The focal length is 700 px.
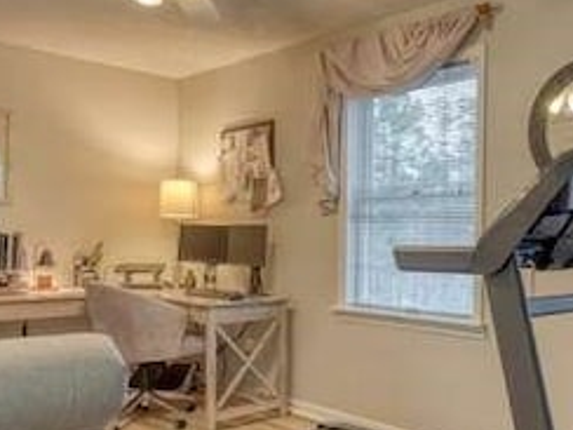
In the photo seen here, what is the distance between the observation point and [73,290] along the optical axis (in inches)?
183

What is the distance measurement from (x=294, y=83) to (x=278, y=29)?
37 centimetres

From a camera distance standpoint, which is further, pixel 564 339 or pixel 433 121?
pixel 433 121

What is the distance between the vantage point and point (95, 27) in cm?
438

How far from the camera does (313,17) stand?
397 centimetres

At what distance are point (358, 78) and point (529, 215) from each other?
2.26 m

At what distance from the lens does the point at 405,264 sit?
2.06 m

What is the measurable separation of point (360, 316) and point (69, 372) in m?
2.69

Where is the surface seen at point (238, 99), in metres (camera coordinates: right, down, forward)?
(-0.29, -0.78, 4.93)

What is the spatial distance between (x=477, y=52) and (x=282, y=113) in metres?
1.51

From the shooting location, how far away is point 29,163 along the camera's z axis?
16.0ft

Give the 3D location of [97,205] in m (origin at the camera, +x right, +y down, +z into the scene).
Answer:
(-1.28, -0.05, 5.15)

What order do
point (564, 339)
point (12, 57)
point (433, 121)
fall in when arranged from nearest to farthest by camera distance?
point (564, 339) → point (433, 121) → point (12, 57)

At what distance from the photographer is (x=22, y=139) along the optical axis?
486cm

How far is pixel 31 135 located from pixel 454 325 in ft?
10.1

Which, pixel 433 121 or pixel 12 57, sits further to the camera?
pixel 12 57

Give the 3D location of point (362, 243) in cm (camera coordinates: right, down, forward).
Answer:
(46, 17, 403)

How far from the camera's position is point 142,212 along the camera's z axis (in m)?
5.37

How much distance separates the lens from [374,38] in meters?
3.81

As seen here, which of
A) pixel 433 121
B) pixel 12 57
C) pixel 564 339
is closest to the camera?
pixel 564 339

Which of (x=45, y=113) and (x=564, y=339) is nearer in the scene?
(x=564, y=339)

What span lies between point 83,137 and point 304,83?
168 centimetres

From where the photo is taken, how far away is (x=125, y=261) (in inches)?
208
